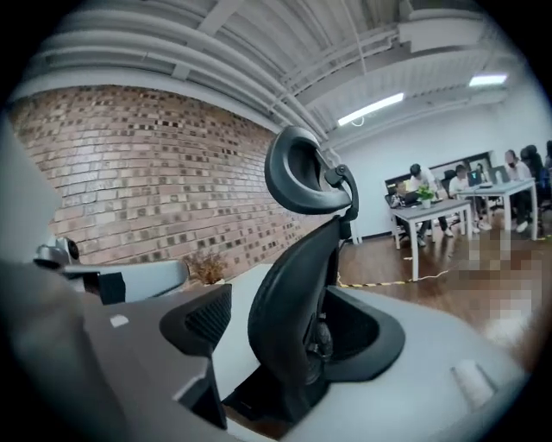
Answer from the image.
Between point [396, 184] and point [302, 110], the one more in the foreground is point [302, 110].
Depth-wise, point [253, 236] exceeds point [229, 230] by 0.16 metres.
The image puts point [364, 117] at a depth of 2.17 metres.
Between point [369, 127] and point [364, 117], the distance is 0.28 metres.
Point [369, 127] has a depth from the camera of 2.16 metres.
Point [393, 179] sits 2.49 metres from the camera.
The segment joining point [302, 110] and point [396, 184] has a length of 2.69 metres.
